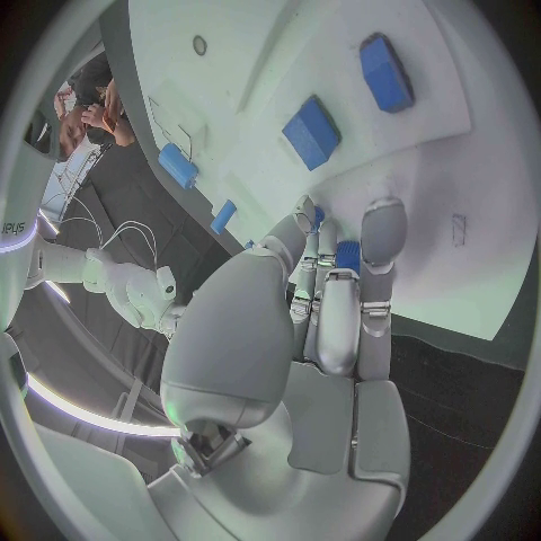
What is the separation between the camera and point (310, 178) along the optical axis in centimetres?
9.3

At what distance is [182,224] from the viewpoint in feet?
3.38

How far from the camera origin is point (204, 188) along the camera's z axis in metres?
0.25

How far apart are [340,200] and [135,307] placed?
1.230 ft

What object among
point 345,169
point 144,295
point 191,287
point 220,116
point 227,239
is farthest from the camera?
point 191,287

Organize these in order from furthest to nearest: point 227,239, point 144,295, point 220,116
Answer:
point 227,239 > point 144,295 > point 220,116

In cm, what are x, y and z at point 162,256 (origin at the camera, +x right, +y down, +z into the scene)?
(-82.5, -9.3, 96.9)

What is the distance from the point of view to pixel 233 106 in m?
0.08

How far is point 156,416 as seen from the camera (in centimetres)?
147.2

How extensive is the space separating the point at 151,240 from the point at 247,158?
1173 mm

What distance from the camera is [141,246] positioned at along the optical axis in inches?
34.18

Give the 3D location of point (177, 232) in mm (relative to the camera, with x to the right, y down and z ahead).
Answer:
(-725, -238, 1014)

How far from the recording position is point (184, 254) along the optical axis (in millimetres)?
1056

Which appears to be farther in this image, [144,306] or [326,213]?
[144,306]

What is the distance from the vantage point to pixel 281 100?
0.205 ft

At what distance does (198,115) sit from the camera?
0.11 m

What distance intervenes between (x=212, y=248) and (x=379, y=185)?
1242mm

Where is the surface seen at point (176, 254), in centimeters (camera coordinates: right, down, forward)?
(-73.4, -10.8, 102.3)

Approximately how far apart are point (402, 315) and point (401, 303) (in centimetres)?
2.4

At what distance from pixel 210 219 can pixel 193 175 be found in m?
0.23

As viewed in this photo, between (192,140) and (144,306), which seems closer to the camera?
(192,140)

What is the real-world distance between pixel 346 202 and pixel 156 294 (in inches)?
13.67

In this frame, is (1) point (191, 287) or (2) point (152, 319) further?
(1) point (191, 287)
